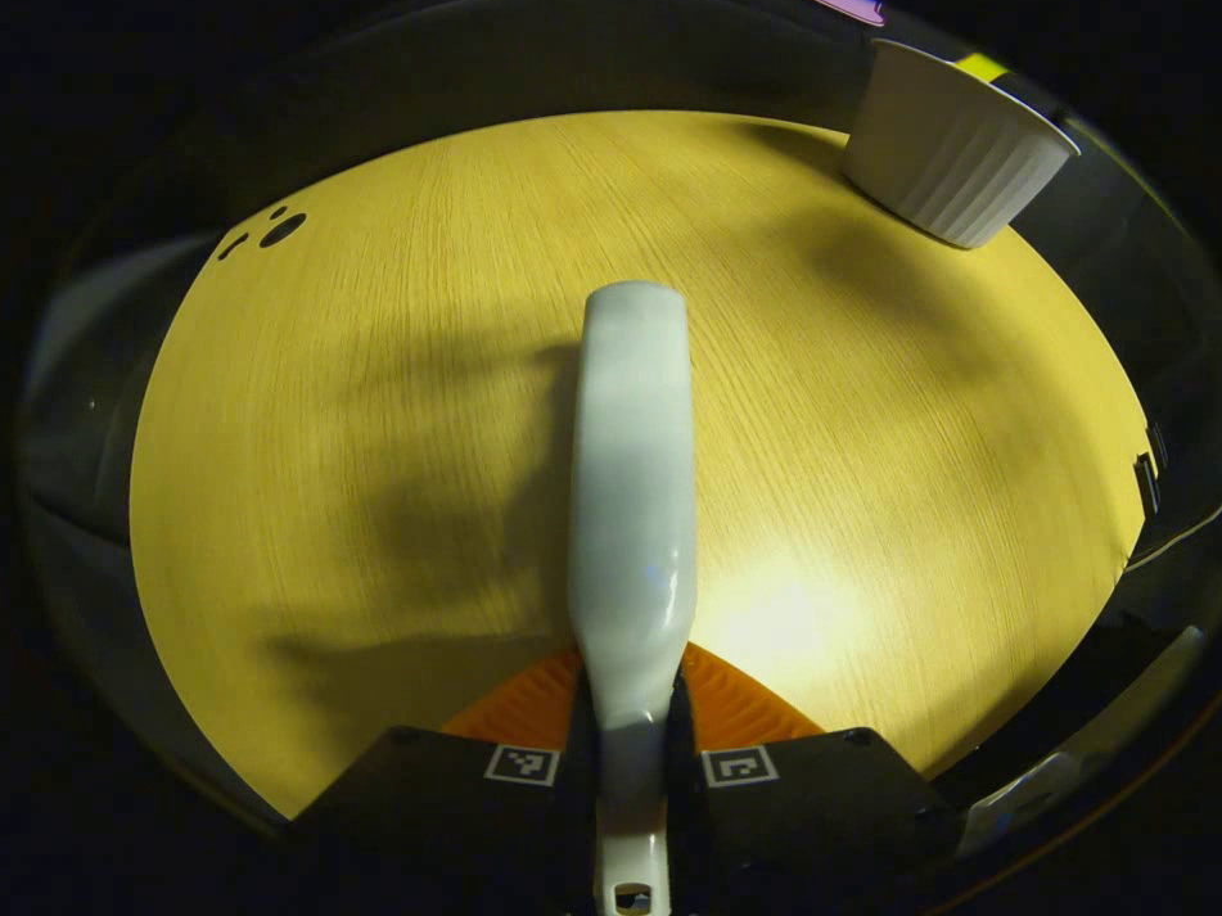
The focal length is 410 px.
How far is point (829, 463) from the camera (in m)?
0.170
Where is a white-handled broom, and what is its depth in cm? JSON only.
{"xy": [631, 479], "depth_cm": 11.5}
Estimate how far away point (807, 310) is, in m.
0.196
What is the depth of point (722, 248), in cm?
20.9
